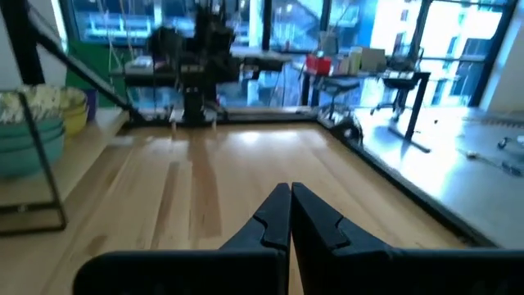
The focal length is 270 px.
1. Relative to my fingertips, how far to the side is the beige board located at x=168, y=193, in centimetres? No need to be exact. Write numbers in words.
Seventeen centimetres left.
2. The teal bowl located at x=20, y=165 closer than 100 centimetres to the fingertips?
Yes.
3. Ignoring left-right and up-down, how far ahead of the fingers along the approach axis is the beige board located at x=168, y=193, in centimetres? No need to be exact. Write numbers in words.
Twenty-nine centimetres.
